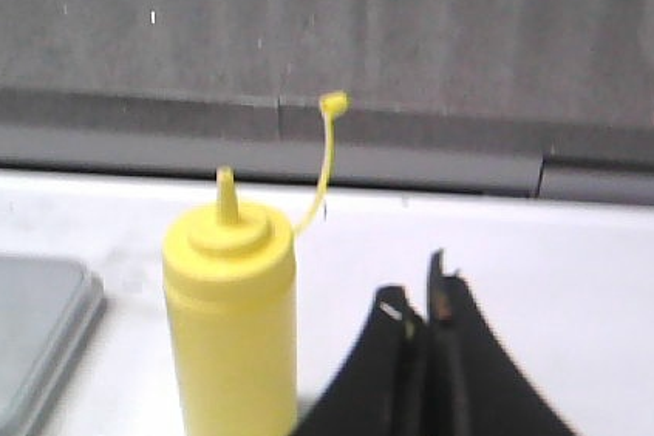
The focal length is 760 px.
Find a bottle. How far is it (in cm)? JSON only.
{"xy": [231, 269], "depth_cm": 34.4}
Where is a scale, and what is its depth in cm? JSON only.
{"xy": [6, 320], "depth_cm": 47.3}
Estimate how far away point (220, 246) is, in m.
0.343
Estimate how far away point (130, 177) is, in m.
0.664
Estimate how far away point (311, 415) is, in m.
0.079
